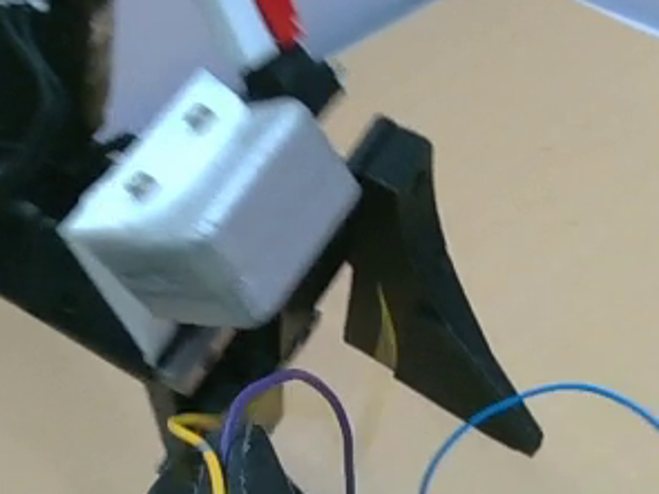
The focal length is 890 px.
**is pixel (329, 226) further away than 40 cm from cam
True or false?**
False.

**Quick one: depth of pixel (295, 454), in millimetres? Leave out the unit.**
516

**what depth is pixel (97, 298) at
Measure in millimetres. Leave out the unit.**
251

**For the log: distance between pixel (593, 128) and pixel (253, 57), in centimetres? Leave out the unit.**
54.6

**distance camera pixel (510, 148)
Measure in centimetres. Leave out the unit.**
68.0

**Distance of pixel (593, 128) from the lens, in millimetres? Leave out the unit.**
683

